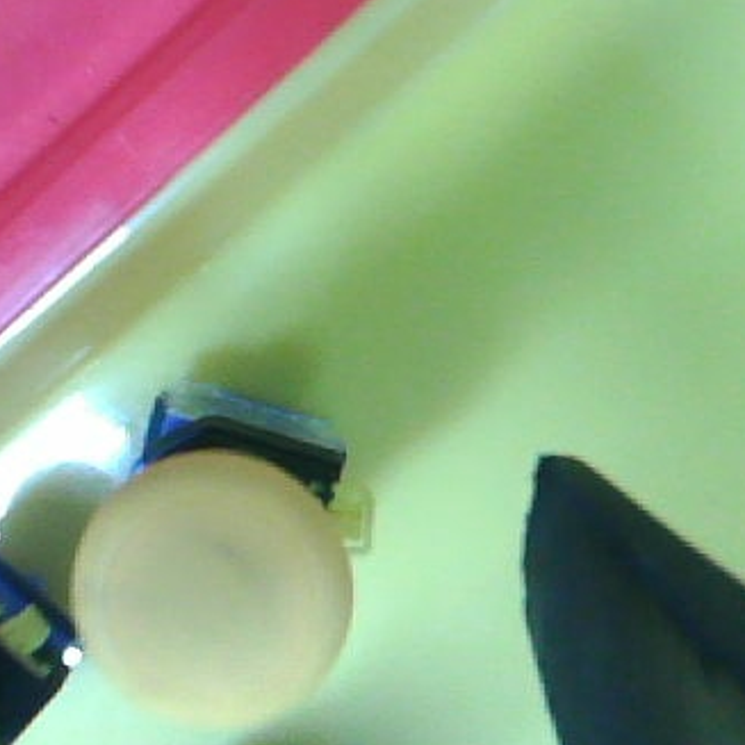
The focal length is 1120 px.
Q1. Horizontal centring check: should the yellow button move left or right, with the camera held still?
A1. right

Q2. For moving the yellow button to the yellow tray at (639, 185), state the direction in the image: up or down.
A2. up

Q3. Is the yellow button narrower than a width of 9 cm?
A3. yes

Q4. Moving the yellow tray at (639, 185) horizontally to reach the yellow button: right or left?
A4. left

